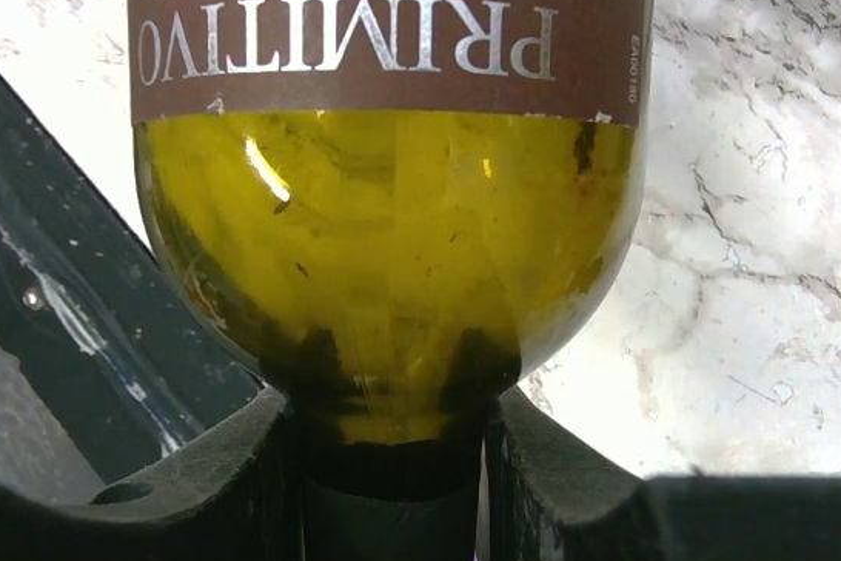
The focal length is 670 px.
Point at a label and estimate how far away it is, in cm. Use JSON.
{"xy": [311, 5], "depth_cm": 6.5}
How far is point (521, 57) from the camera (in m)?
0.069
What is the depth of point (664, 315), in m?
0.234
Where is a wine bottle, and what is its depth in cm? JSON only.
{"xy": [388, 62], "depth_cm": 6.6}
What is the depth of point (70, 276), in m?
0.353
